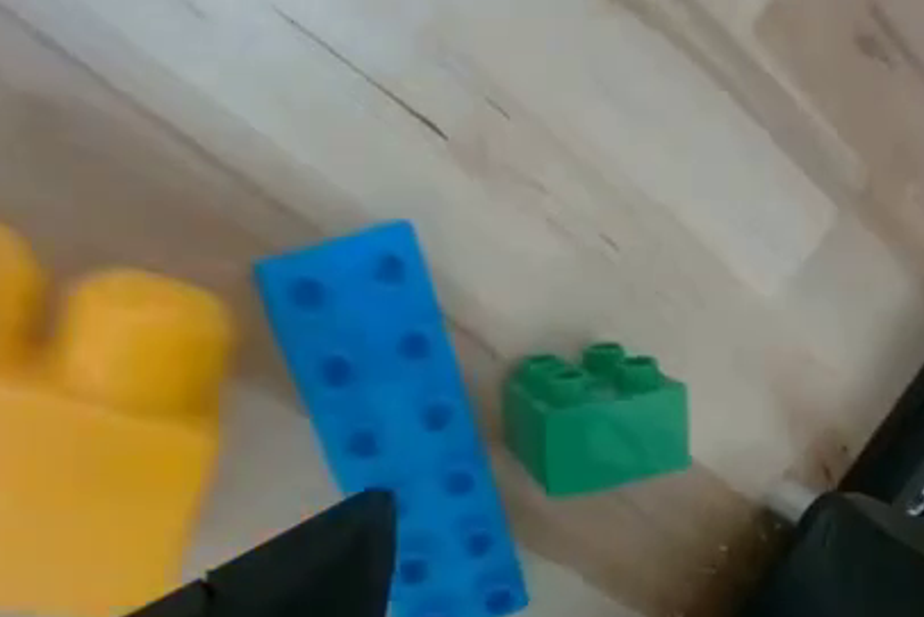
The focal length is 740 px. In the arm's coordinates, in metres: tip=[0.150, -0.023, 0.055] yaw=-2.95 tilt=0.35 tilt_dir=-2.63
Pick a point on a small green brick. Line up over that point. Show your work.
Small green brick: at (595, 410)
Where the gripper would land: (519, 430)
Error right in the image ≈ 0.014 m
Error up in the image ≈ 0.004 m
Image right, in the arm's axes = (cos(yaw), sin(yaw)) = (cos(-2.95), sin(-2.95)) = (-0.982, -0.190)
Image up, in the arm's axes = (-sin(yaw), cos(yaw)) = (0.190, -0.982)
Move = error right · image right + error up · image up = 0.014 · (-0.982, -0.190) + 0.004 · (0.190, -0.982) = (-0.013, -0.007) m
New position = tip + move = (0.150, -0.023) + (-0.013, -0.007) = (0.137, -0.030) m
Distance to move = √((-0.013)² + (-0.007)²) = 0.015 m
Lined up before moving (within 0.02 m)? 0.015 < 0.02, so yes
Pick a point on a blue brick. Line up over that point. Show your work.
Blue brick: at (347, 290)
Where the gripper would land: (519, 430)
Error right in the image ≈ -0.033 m
Error up in the image ≈ 0.030 m
Image right, in the arm's axes = (cos(yaw), sin(yaw)) = (cos(-2.95), sin(-2.95)) = (-0.982, -0.190)
Image up, in the arm's axes = (-sin(yaw), cos(yaw)) = (0.190, -0.982)
Move = error right · image right + error up · image up = -0.033 · (-0.982, -0.190) + 0.030 · (0.190, -0.982) = (0.038, -0.023) m
New position = tip + move = (0.150, -0.023) + (0.038, -0.023) = (0.188, -0.046) m
Distance to move = √(0.038² + (-0.023)²) = 0.044 m
Lined up before moving (within 0.02 m)? 0.044 ≥ 0.02, so no
